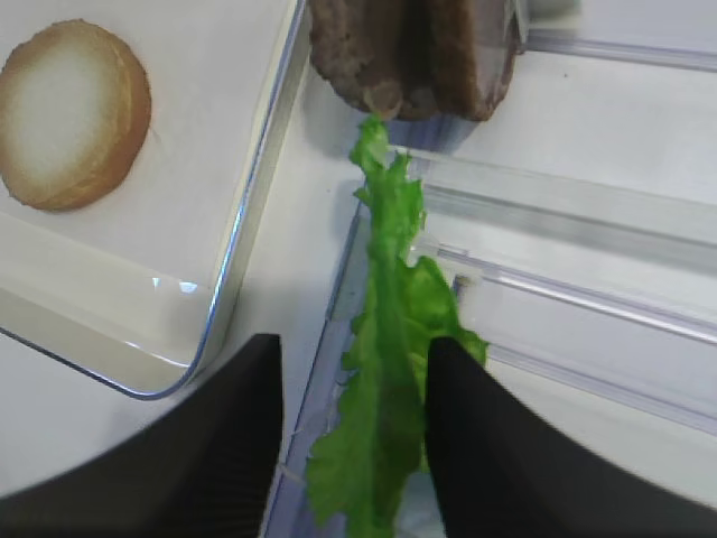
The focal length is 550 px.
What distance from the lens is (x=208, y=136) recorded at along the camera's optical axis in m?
0.26

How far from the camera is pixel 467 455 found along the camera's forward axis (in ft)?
0.28

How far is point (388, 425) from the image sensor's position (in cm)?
12.4

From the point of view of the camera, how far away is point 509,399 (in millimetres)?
90

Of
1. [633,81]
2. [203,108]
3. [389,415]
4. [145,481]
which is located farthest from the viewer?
[203,108]

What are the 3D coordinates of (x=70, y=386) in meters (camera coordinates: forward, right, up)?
(0.279, -0.148, -0.068)

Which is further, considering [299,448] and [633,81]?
[299,448]

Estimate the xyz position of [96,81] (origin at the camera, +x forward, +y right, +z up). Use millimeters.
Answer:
(265, -127, 82)

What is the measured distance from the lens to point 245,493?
90mm

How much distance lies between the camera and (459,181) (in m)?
0.21

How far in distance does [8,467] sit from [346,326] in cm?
21.0

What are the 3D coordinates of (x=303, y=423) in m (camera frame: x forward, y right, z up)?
(0.229, -0.024, -0.071)

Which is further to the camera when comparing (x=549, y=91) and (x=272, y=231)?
(x=272, y=231)

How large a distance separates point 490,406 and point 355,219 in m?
0.14

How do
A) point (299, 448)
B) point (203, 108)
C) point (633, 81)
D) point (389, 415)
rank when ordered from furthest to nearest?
point (203, 108) → point (299, 448) → point (633, 81) → point (389, 415)

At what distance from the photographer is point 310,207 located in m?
0.24

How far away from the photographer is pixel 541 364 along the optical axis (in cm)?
19.7

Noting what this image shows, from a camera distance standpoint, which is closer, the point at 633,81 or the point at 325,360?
the point at 633,81

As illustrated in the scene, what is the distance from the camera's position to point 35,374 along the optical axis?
0.947 ft

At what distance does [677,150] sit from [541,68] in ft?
0.18

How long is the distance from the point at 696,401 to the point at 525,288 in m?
0.06

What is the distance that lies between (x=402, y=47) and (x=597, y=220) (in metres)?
0.09

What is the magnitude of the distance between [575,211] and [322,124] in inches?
4.37
